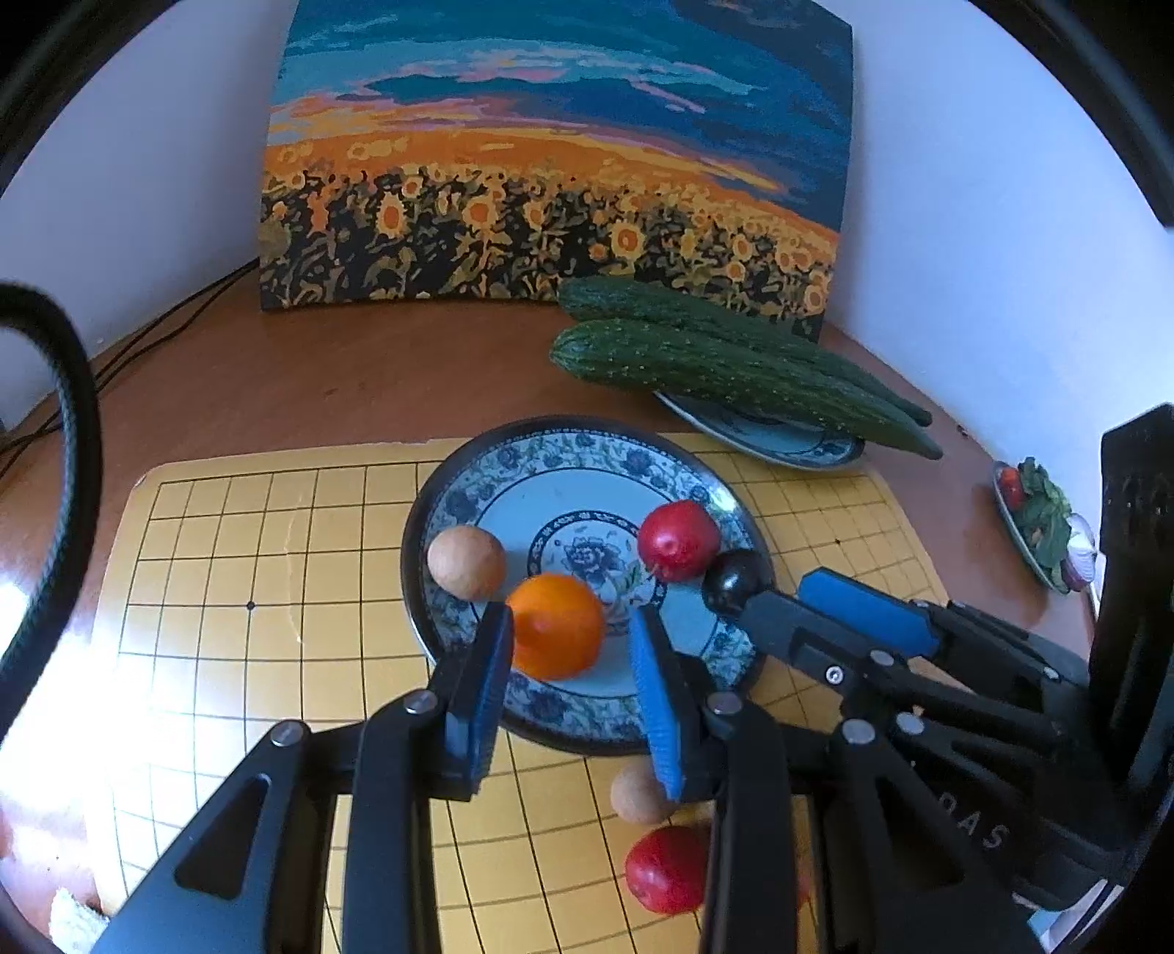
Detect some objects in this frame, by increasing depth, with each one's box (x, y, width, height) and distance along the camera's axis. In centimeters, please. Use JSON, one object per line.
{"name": "orange fruit", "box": [506, 573, 99, 107], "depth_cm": 12.9}
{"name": "brown round nut", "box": [427, 525, 79, 77], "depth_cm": 14.2}
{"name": "red radish", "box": [637, 500, 84, 83], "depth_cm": 15.9}
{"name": "blue floral plate", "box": [401, 417, 367, 337], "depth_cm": 19.6}
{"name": "green cucumber", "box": [550, 319, 392, 140], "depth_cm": 20.4}
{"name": "green cucumber", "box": [558, 276, 374, 150], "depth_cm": 23.8}
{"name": "blue floral plate", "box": [656, 392, 208, 79], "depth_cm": 25.1}

